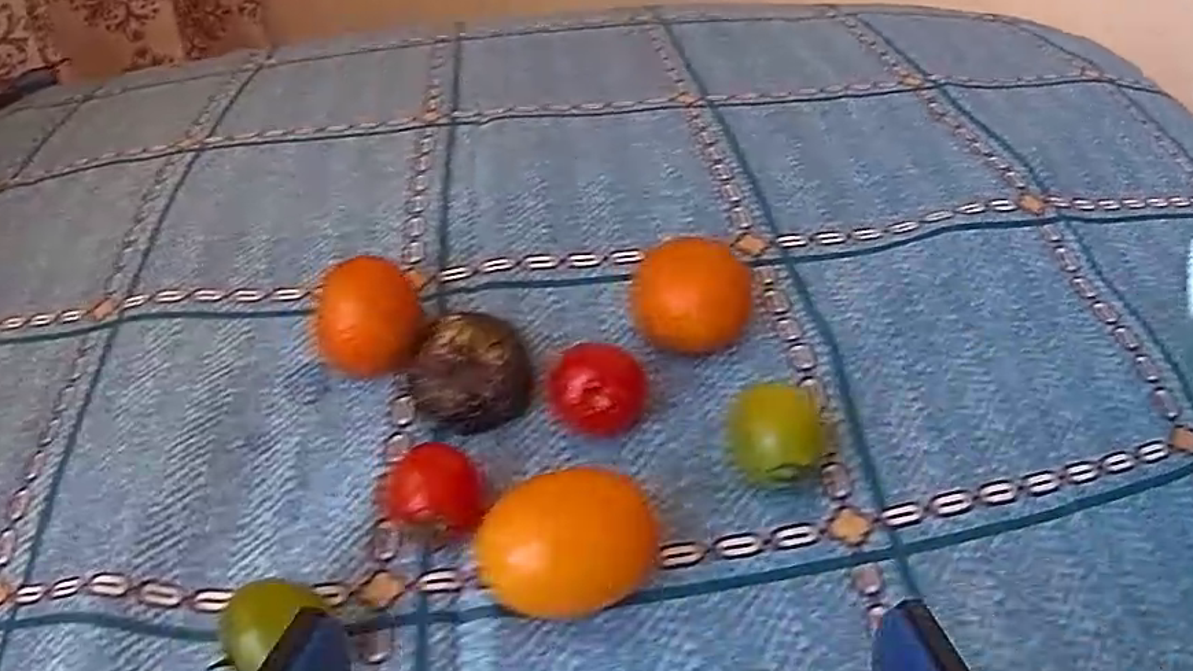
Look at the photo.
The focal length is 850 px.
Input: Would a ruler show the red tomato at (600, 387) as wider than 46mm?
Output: No.
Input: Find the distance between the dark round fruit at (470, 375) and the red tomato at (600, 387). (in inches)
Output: Taking depth into account, the dark round fruit at (470, 375) and the red tomato at (600, 387) are 1.5in apart.
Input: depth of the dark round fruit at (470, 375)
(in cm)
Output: In camera coordinates, the dark round fruit at (470, 375) has a depth of 24.2cm.
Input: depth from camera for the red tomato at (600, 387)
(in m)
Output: Seen from the camera, the red tomato at (600, 387) lies at a depth of 0.237m.
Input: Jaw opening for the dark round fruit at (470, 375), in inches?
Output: The true width of the dark round fruit at (470, 375) is 1.4in.
